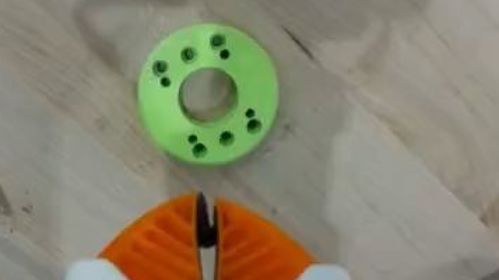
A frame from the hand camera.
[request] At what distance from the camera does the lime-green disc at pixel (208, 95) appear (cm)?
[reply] Around 33.3 centimetres
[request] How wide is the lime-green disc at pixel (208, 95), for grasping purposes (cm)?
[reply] Around 8.7 centimetres
